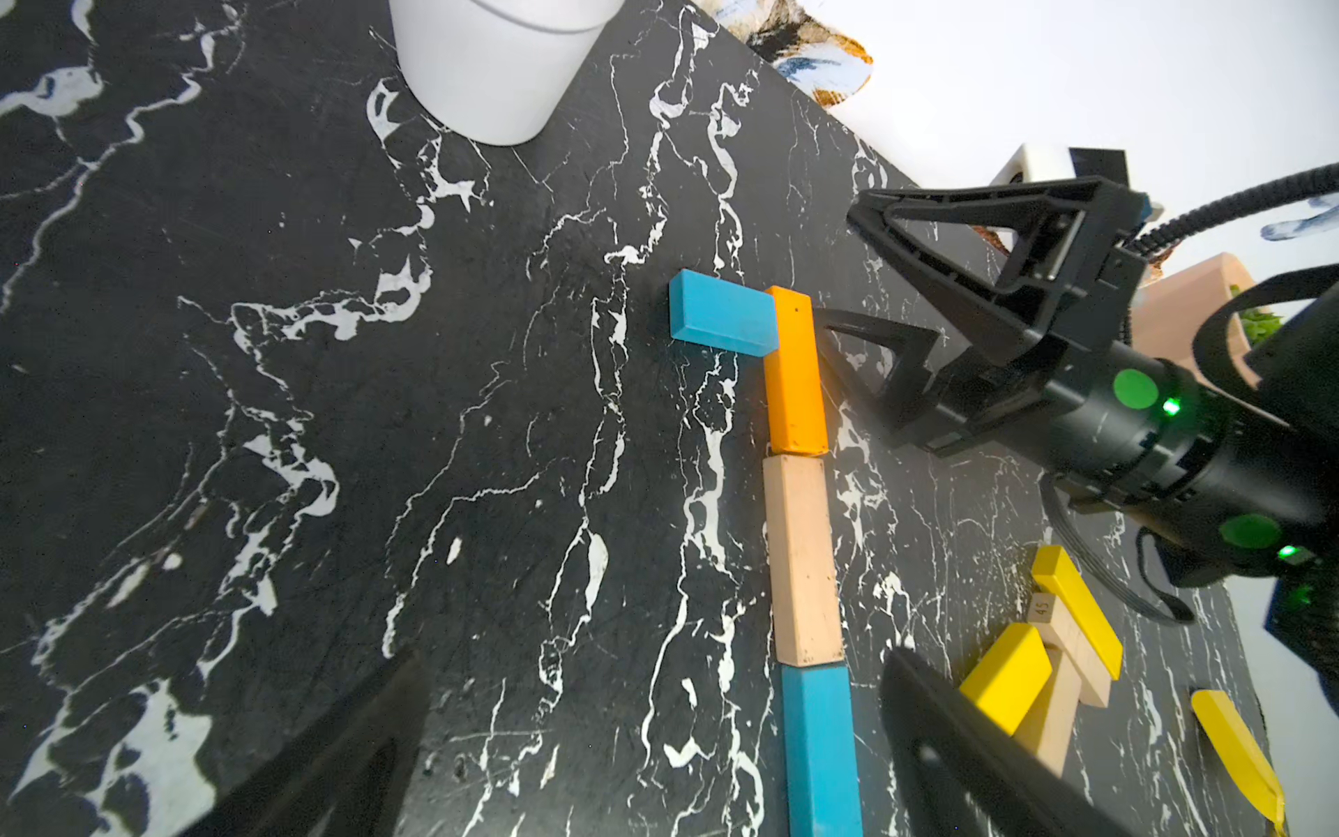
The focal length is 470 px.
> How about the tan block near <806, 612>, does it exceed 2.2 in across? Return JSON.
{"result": false}
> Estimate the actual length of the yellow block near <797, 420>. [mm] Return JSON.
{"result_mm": 88}
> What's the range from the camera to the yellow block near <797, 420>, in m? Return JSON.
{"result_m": 0.244}
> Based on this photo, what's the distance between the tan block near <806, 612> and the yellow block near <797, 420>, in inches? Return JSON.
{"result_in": 3.4}
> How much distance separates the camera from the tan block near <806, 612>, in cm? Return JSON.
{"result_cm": 21.6}
